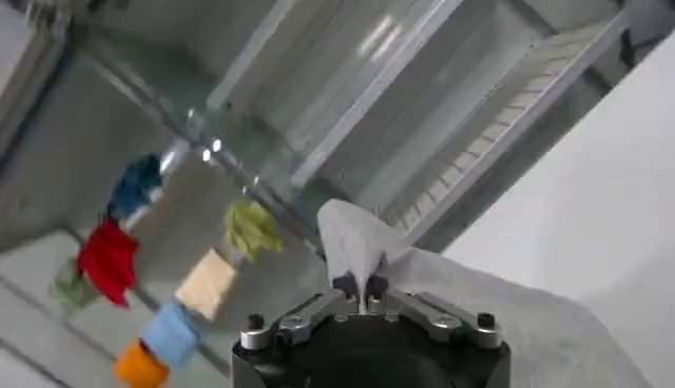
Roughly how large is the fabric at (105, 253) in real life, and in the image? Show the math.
Actual size ≈ 20.7 cm
Endpoints: (89, 238), (134, 281)
Size in the image = √((134 - 89)² + (281 - 238)²) = 62 px
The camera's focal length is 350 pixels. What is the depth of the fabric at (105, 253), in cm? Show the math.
Depth = focal length · actual size / size in the image = 350 · 20.7 / 62 = 116.9 cm
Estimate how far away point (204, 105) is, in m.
1.04
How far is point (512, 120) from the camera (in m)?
0.99
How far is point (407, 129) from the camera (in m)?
1.33
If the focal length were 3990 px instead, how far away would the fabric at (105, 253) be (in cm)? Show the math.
Depth = focal length · actual size / size in the image = 3990 · 20.7 / 62 = 1332.1 cm
